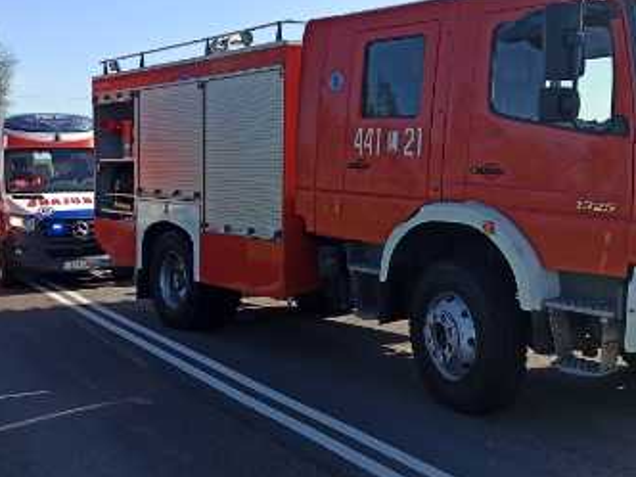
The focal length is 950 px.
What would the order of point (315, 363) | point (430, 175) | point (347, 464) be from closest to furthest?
point (347, 464) → point (430, 175) → point (315, 363)

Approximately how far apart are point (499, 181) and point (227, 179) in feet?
10.8

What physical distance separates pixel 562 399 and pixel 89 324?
5232mm

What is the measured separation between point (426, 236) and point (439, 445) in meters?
1.64

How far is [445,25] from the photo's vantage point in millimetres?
6621

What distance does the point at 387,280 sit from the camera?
7098 mm

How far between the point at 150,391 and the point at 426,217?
2396mm

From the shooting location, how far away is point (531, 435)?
605 centimetres

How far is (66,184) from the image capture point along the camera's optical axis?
559 inches

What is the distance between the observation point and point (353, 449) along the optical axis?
5675mm

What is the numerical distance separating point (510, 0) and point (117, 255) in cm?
616

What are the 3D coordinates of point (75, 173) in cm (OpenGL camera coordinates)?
(-375, 101, -1439)

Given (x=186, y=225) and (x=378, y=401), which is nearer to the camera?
(x=378, y=401)

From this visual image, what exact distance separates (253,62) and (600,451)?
174 inches

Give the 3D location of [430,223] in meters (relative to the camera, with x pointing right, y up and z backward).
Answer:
(0.76, 0.11, -6.68)

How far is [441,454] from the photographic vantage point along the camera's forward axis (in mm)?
5619

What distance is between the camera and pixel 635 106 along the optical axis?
18.1ft

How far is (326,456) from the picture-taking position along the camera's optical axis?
5531 millimetres

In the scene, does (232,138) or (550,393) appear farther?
(232,138)

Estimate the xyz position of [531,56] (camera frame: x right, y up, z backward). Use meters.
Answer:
(1.31, 1.13, -6.03)

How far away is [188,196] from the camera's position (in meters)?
9.40

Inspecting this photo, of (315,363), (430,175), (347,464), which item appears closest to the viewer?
(347,464)

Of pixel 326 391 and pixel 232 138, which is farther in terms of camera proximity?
pixel 232 138
